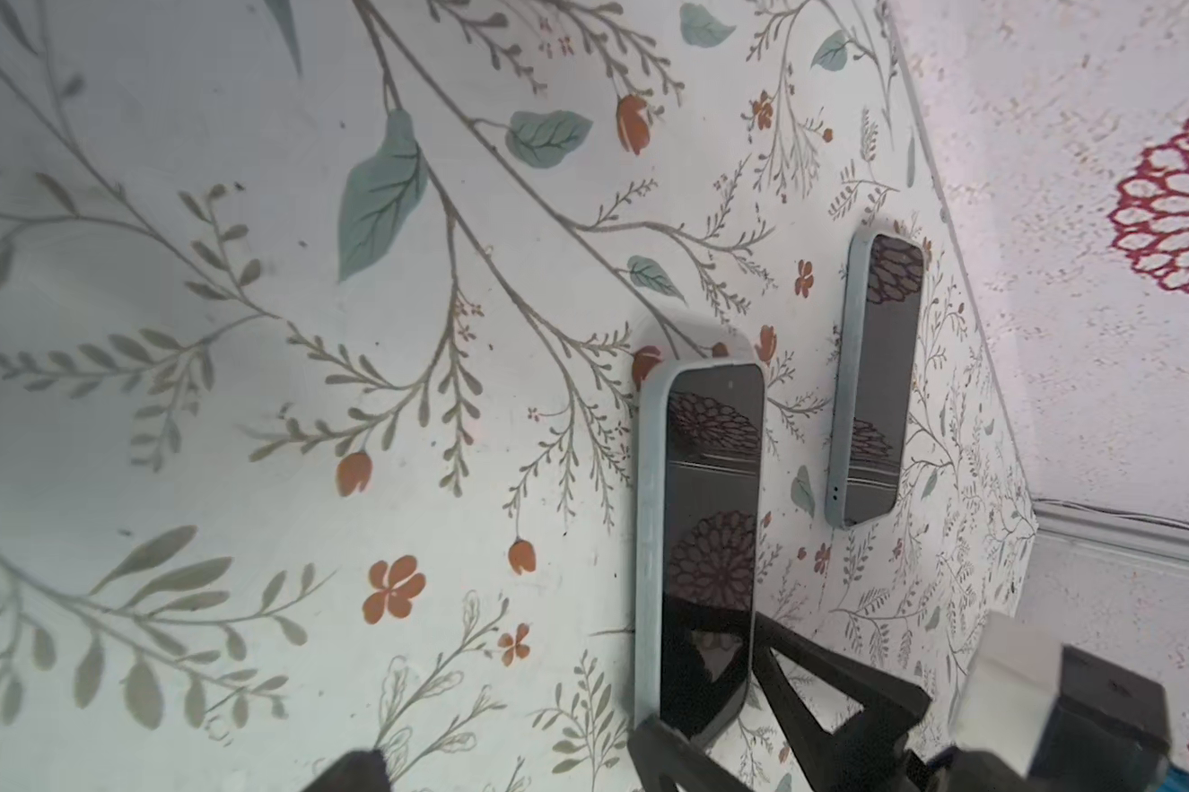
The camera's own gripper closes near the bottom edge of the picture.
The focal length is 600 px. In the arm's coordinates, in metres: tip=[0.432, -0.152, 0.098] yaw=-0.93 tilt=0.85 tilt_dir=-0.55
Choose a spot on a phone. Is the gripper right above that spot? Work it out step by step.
Phone: at (704, 398)
Spot straight below the gripper: (392, 598)
Error right in the image ≈ 0.109 m
Error up in the image ≈ 0.041 m
Image right, in the arm's axes = (cos(yaw), sin(yaw)) = (cos(-0.93), sin(-0.93)) = (0.598, -0.802)
Image up, in the arm's axes = (-sin(yaw), cos(yaw)) = (0.802, 0.598)
Move = error right × image right + error up × image up = 0.109 × (0.598, -0.802) + 0.041 × (0.802, 0.598) = (0.098, -0.063) m
Target = tip + move = (0.432, -0.152) + (0.098, -0.063) = (0.530, -0.215) m
Distance to move = √(0.098² + (-0.063)²) = 0.117 m
Lined up (within 0.02 m)? 0.117 ≥ 0.02, so no
